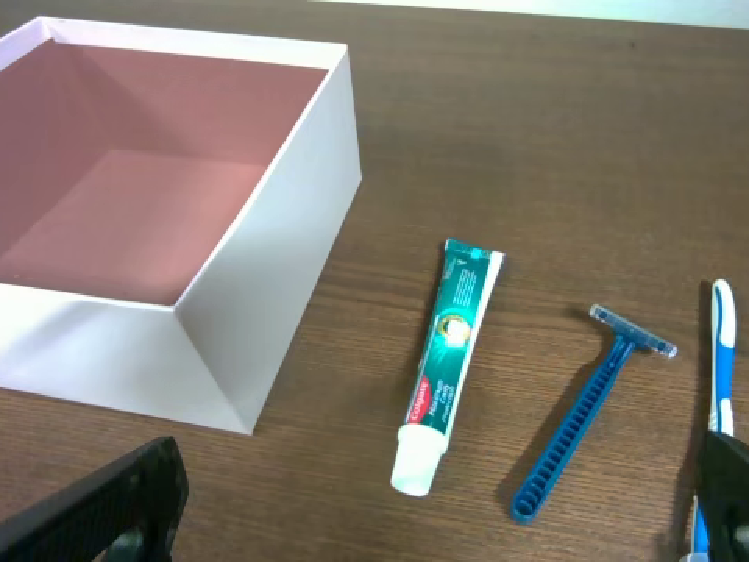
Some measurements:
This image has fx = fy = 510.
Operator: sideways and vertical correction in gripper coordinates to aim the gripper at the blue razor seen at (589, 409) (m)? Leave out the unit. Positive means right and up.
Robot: 0.073, -0.079
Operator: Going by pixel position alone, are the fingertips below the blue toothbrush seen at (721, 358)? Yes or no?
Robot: yes
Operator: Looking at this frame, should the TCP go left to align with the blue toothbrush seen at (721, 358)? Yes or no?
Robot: no
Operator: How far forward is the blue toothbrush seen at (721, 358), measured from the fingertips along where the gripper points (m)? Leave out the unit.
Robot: 0.136
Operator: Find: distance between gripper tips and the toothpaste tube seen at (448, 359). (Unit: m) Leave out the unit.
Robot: 0.139
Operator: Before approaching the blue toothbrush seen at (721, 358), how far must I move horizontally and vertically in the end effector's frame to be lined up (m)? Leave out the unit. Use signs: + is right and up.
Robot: 0.142, -0.065
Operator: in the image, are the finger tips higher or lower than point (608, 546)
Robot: higher
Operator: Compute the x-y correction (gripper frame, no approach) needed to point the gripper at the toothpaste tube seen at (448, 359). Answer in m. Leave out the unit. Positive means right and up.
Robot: 0.009, -0.060
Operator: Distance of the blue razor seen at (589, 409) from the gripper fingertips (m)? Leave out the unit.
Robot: 0.157
